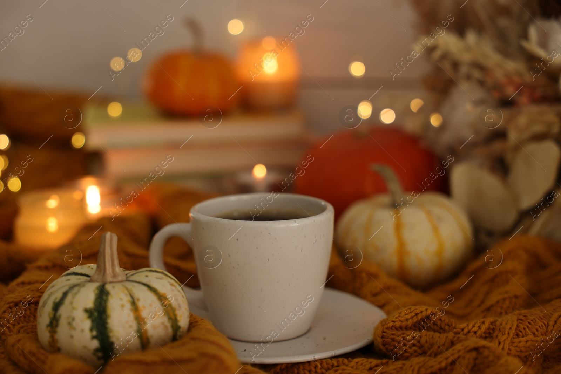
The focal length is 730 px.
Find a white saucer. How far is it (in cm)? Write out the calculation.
Position in the image: (324, 333)
Opposite edges: (236, 352), (384, 315)
Apparent size = √((384 − 236)² + (352 − 315)²) = 153 px
Actual size ≈ 9.6 cm
Distance = focal length × actual size / apparent size = 730 × 9.6 / 153 = 45.8 cm
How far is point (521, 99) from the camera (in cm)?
57.5
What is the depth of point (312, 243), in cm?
45.1
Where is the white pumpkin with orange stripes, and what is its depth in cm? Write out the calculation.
Position in the image: (111, 309)
Opposite edges: (37, 318), (186, 301)
Apparent size = √((186 − 37)² + (318 − 301)²) = 150 px
Actual size ≈ 8.0 cm
Distance = focal length × actual size / apparent size = 730 × 8.0 / 150 = 38.9 cm
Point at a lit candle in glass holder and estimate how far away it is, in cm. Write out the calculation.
Position in the image: (49, 217)
Opposite edges: (14, 233), (82, 202)
Apparent size = √((82 − 14)² + (233 − 202)²) = 75 px
Actual size ≈ 6.1 cm
Distance = focal length × actual size / apparent size = 730 × 6.1 / 75 = 59.4 cm
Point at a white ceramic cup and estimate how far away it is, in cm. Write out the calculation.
Position in the image: (256, 263)
Opposite edges: (153, 239), (325, 280)
Apparent size = √((325 − 153)² + (280 − 239)²) = 177 px
Actual size ≈ 10.9 cm
Distance = focal length × actual size / apparent size = 730 × 10.9 / 177 = 45.0 cm
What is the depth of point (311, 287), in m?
0.46
